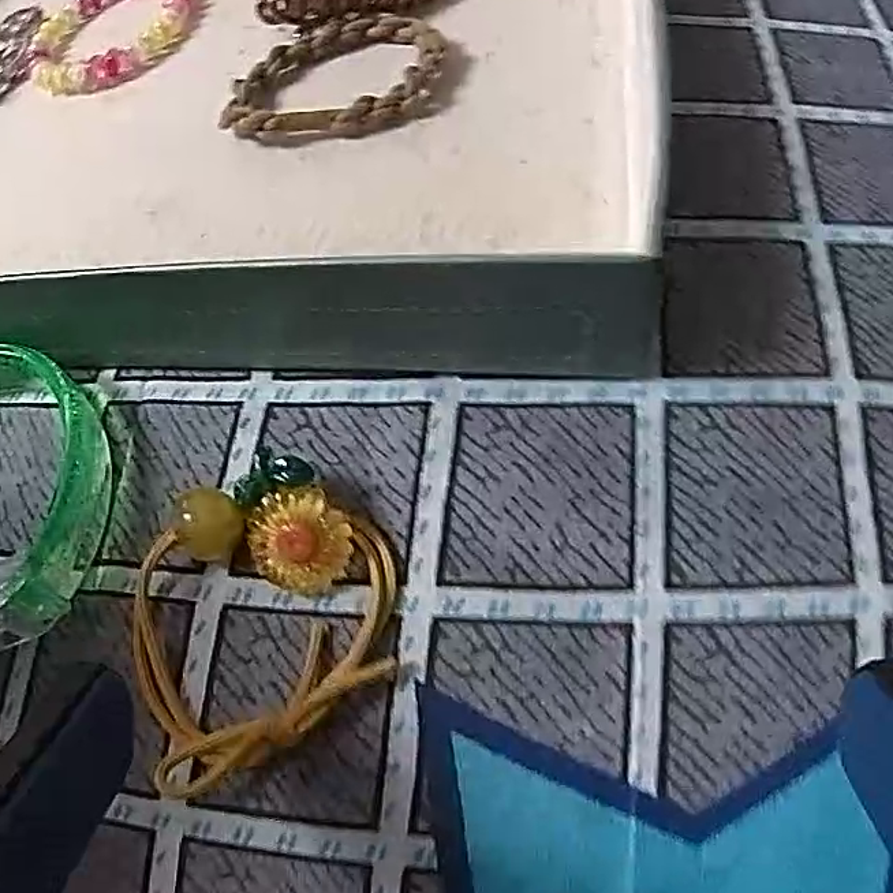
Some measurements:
> If the goal is to get the flower charm at (296, 531) nearer the photo's vertical midline, should I tap its right or left side?
Left.
> When the cream tray at (107, 228) is dragged toward the photo's centre, which side of it trails, right or left?
Left.
